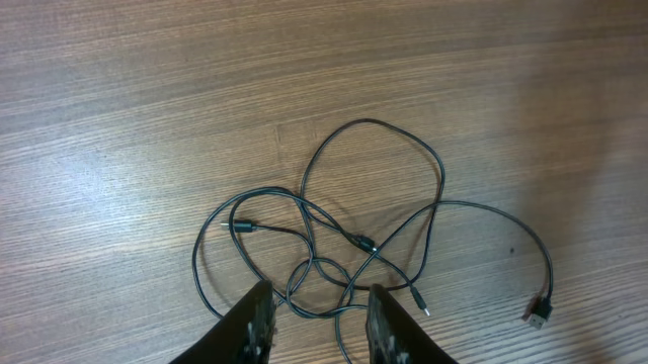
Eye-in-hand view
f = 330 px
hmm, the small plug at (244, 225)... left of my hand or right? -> Looks like left.
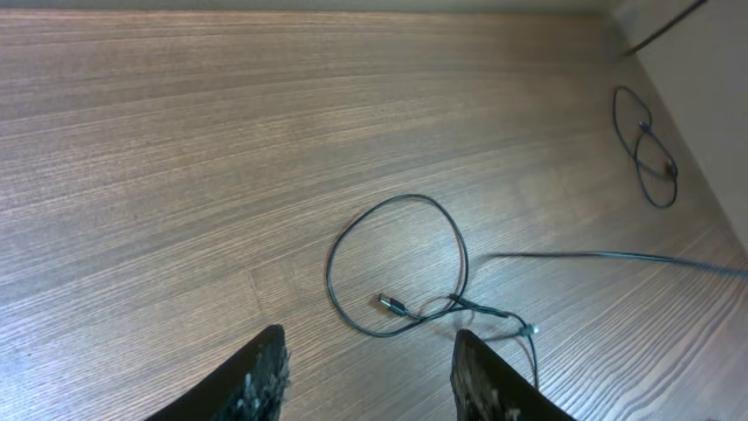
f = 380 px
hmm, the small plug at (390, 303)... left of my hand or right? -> Looks like right.
